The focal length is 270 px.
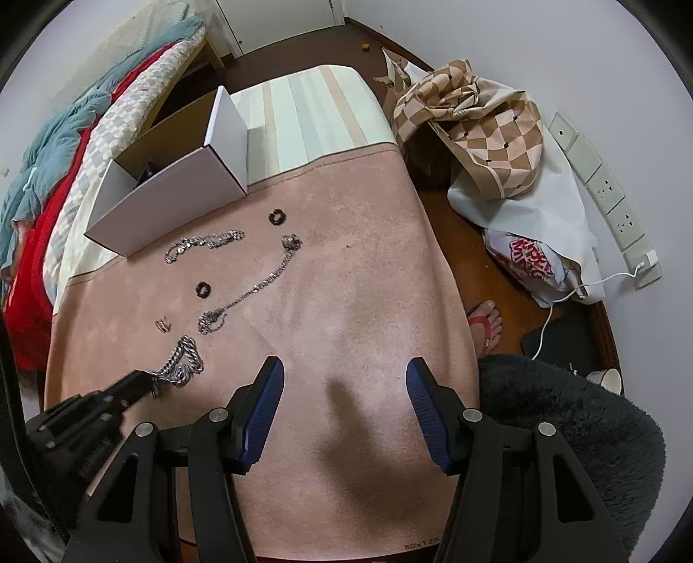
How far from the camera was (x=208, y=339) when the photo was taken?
0.187 m

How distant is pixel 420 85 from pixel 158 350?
73.4 centimetres

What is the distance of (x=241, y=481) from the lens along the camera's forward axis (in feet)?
0.491

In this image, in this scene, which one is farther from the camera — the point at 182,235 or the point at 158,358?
the point at 182,235

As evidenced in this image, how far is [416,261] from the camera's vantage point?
0.179m

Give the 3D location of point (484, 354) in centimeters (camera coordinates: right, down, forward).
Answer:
(30.0, 12.8, 51.0)

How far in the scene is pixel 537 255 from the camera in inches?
16.11

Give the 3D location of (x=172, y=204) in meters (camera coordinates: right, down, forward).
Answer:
(-0.158, -0.083, 0.198)

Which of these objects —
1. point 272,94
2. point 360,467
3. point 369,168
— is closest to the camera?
point 360,467

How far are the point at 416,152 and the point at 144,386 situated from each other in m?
0.681

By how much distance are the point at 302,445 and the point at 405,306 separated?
0.376ft

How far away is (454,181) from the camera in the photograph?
23.38 inches

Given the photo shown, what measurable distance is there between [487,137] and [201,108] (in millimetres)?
593

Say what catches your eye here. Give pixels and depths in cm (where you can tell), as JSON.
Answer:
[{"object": "mat", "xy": [368, 282], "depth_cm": 17.9}, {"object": "chain", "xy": [182, 362]}, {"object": "cream striped cloth", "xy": [312, 113], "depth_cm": 24.4}, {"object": "round metal pendant", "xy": [291, 241], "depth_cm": 19.6}]

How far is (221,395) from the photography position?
0.172m

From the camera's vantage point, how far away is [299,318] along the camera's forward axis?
0.591 ft

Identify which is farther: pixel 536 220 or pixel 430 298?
pixel 536 220

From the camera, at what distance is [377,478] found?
139 millimetres
